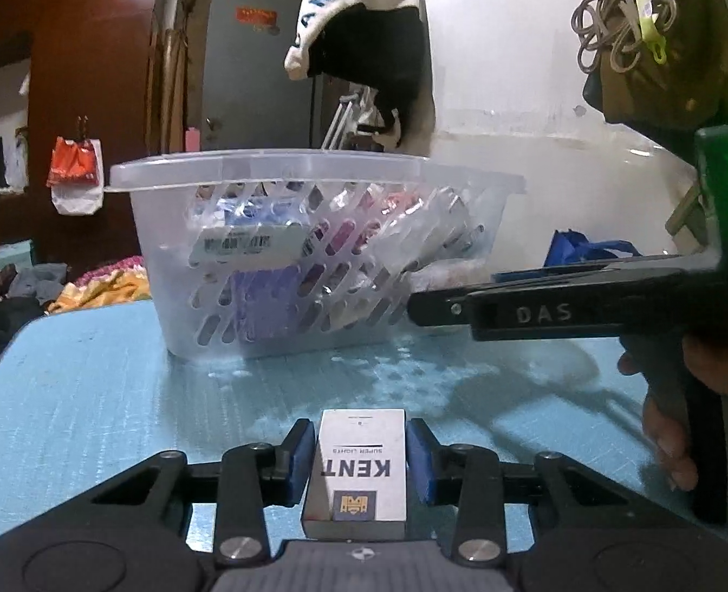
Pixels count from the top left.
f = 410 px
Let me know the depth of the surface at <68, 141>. 1708 mm
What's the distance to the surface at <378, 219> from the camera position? 244 mm
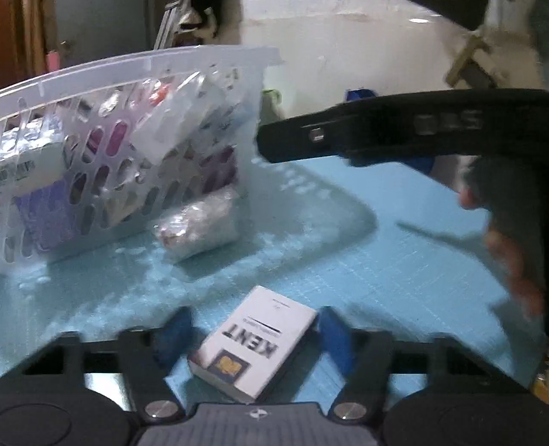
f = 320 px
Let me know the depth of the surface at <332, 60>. 845 mm
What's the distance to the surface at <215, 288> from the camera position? 184 mm
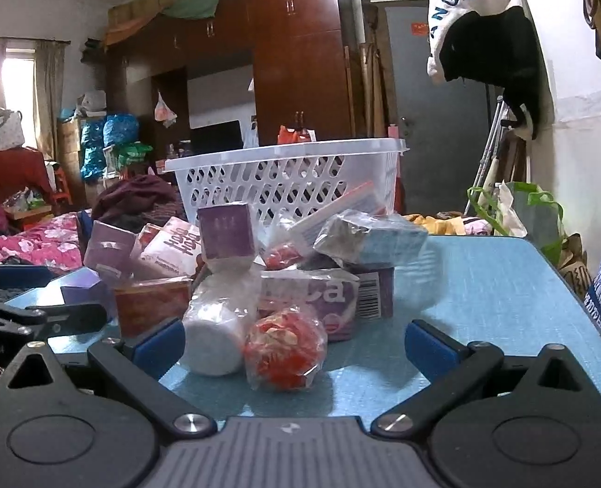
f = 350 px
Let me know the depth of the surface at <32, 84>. 2627 mm
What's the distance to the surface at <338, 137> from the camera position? 2504 mm
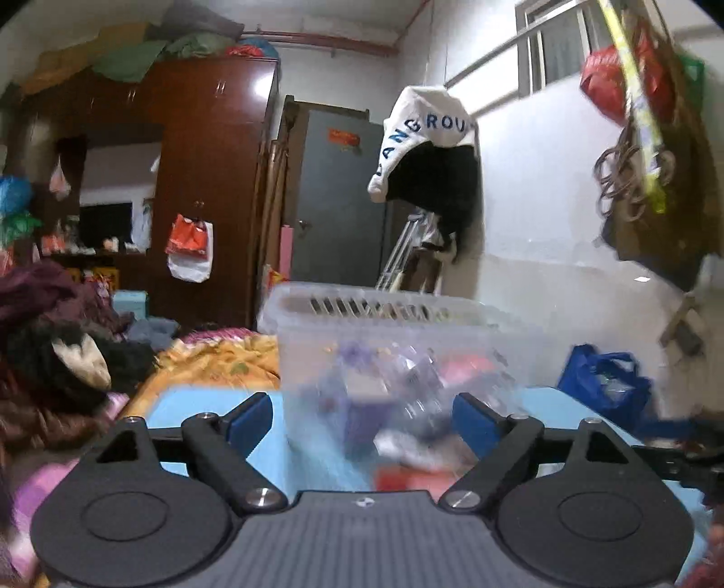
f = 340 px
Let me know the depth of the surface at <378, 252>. 2861 mm
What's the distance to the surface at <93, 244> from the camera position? 2134 mm
